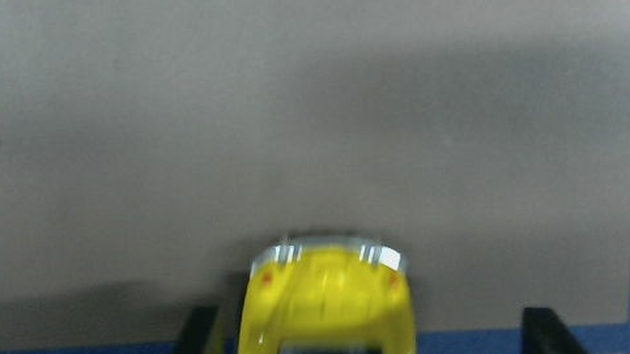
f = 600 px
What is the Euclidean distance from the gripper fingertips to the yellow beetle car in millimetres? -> ~12 mm
